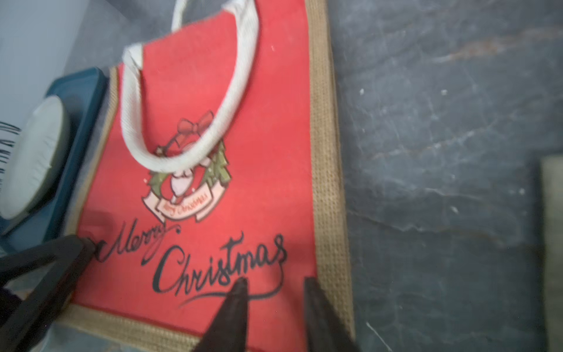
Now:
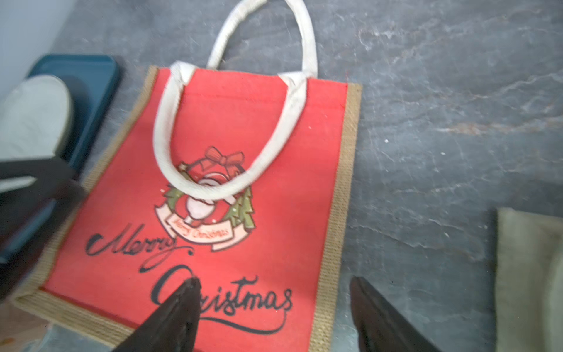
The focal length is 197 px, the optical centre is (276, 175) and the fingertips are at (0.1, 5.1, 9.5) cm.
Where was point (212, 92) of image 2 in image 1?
[166, 63]
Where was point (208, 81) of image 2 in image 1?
[159, 53]
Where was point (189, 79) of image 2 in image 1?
[142, 60]
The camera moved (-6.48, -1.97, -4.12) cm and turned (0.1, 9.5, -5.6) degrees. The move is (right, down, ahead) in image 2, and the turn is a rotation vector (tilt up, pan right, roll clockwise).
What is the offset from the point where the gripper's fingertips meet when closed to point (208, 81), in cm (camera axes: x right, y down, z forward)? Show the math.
Same point in image 1: (159, 53)
Lens distortion: small
Corrected for the turn = (159, 53) rotated by (-0.1, -9.5, 5.6) degrees = (125, 25)
Parallax in x = 125 - 208 = -83 px
Pixels from centre = 125 - 276 = -151 px
Depth = (focal length * move right - pixels from centre * move ahead) / parallax = (197 * (-6.48) - (-151) * (-4.12)) / (-83) = (-1276.56 - 622.12) / (-83) = -1898.68 / (-83) = 22.9 cm
Right of the camera ≈ -7.9 cm
Down from the camera ≈ -10.2 cm
From the fingertips = (right, down, depth) - fingertips = (-7.9, -10.2, 22.9) - (0.1, 5.1, 9.5) = (-8.0, -15.3, 13.4) cm
Between the fingers? no
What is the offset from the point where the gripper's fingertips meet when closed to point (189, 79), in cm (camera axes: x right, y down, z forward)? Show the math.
Same point in image 1: (142, 60)
Lens distortion: small
Corrected for the turn = (142, 60) rotated by (-0.1, -9.5, 5.6) degrees = (102, 29)
Parallax in x = 102 - 189 = -87 px
Pixels from centre = 102 - 276 = -174 px
Depth = (focal length * move right - pixels from centre * move ahead) / parallax = (197 * (-6.48) - (-174) * (-4.12)) / (-87) = (-1276.56 - 716.88) / (-87) = -1993.44 / (-87) = 22.9 cm
Right of the camera ≈ -10.1 cm
Down from the camera ≈ -10.5 cm
From the fingertips = (right, down, depth) - fingertips = (-10.1, -10.5, 22.9) - (0.1, 5.1, 9.5) = (-10.2, -15.6, 13.4) cm
Between the fingers? no
